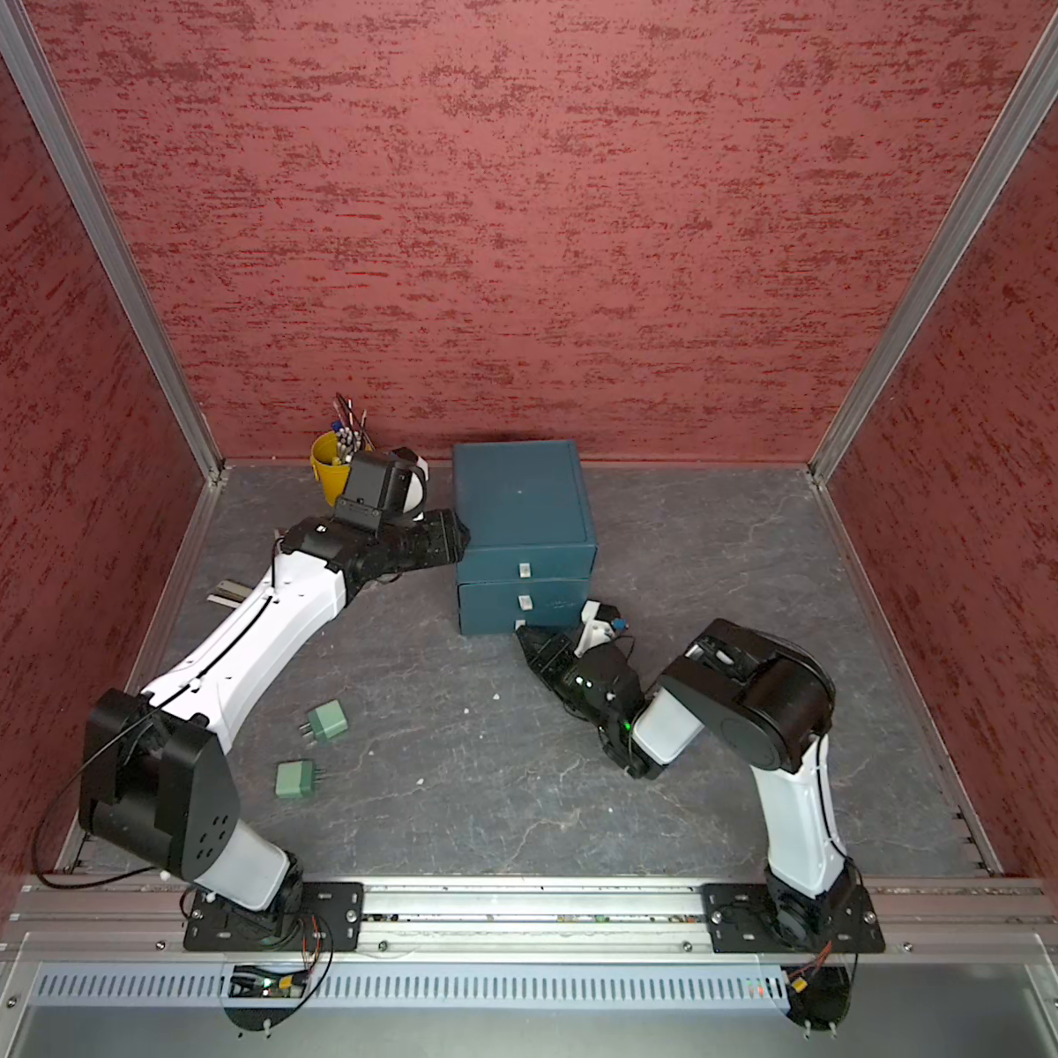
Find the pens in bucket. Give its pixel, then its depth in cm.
(353, 436), 103.0 cm
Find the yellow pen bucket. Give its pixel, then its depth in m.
(323, 449), 1.130 m
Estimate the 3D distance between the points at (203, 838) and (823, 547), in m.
1.056
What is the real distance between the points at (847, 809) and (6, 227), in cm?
126.5
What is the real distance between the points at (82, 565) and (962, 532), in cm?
124.0
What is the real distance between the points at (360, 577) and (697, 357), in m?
0.761
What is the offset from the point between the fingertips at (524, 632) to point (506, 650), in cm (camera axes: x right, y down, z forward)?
-2.6, 3.0, 1.8
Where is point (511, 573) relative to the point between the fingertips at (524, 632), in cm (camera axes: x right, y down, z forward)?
-2.3, -9.8, -11.1
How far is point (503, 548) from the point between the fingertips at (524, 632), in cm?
19.1
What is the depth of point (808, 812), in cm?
58.9
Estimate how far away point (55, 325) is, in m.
0.824
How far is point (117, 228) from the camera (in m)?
0.909
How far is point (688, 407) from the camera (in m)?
1.170
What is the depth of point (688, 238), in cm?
92.1
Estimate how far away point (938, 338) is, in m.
0.966
